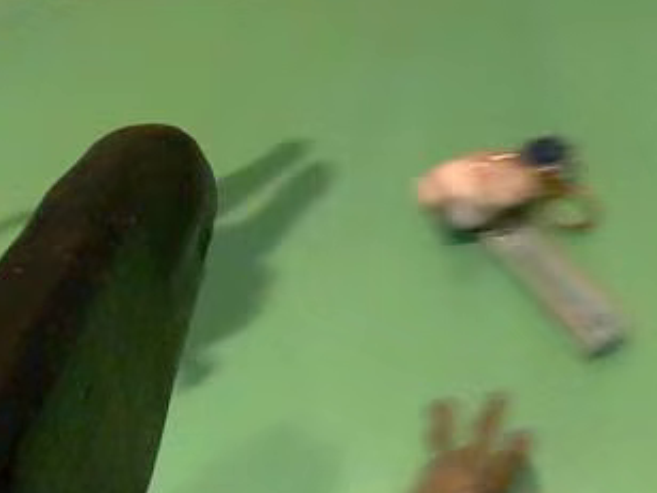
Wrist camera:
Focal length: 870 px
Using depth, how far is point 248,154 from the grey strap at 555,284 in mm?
around 162 mm
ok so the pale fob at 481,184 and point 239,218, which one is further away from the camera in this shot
point 239,218
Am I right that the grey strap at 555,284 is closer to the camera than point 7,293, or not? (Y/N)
N
